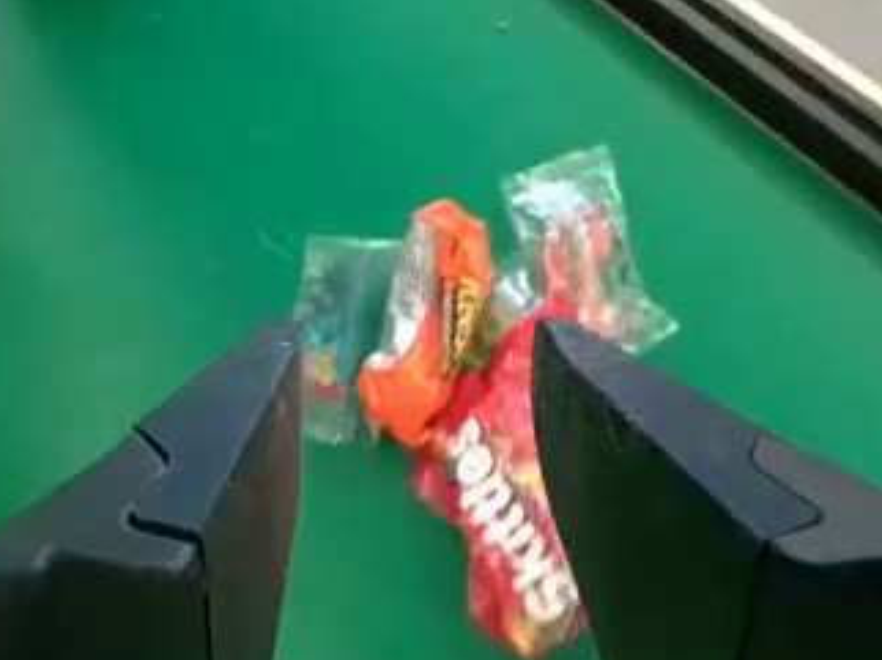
Relative to where the gripper currently aims, the red packet located at (513, 518) lies 3.1 cm to the right and 10.3 cm down.
Along the camera's viewing axis, the red packet located at (513, 518) is 23.8 cm out.
The remaining forward travel before the fingers are even with the orange wrapper located at (436, 343) is 14.0 cm.
